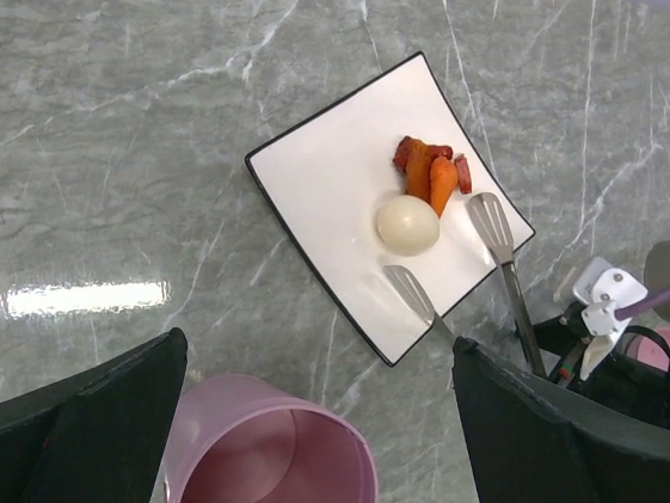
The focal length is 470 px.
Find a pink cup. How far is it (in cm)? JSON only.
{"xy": [272, 478], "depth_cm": 37.4}
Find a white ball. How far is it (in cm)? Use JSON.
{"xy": [407, 221], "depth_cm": 40.2}
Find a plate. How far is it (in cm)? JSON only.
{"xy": [326, 173], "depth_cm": 40.8}
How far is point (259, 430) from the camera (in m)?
0.38
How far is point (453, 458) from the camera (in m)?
0.45
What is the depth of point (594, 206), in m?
0.55
